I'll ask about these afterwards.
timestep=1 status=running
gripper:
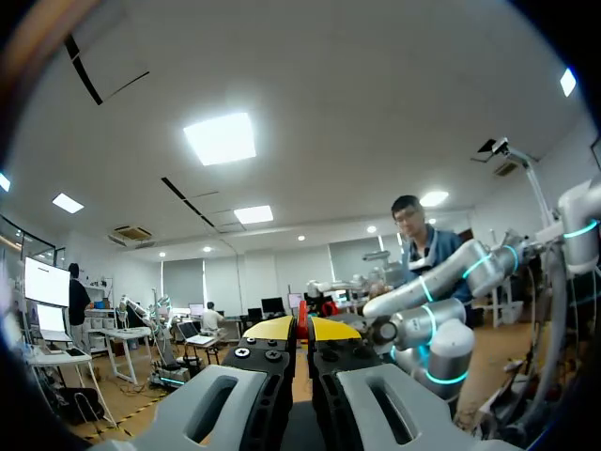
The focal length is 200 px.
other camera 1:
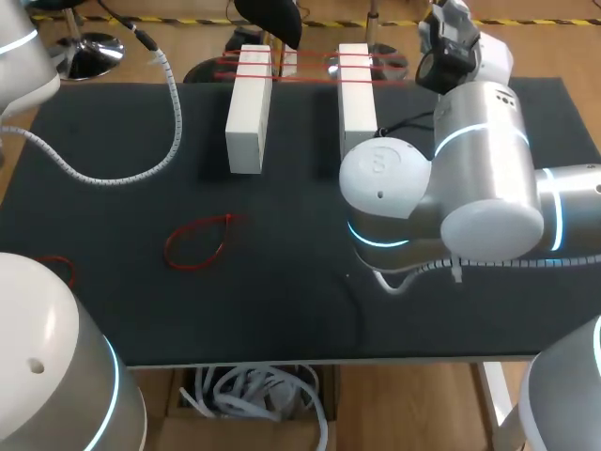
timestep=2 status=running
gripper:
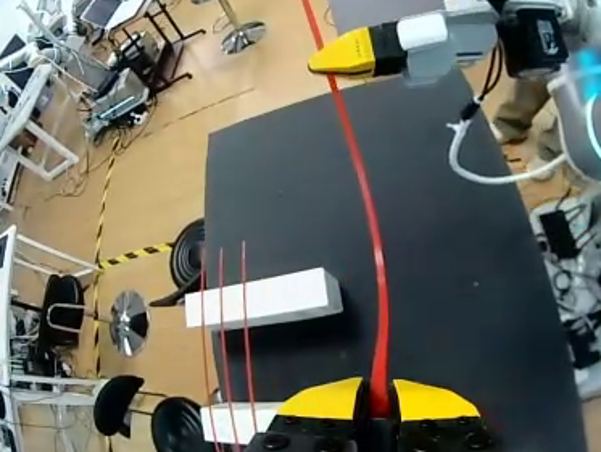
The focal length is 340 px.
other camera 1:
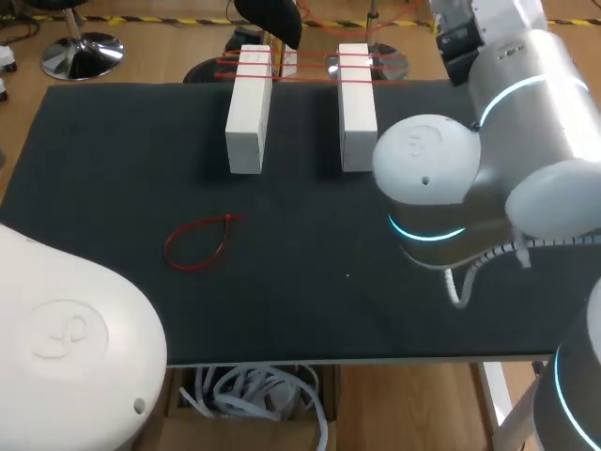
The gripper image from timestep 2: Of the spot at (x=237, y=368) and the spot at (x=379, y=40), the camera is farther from the spot at (x=237, y=368).
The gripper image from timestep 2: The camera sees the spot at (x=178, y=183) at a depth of 7 feet.
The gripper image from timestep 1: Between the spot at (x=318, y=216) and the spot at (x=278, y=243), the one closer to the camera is the spot at (x=318, y=216).
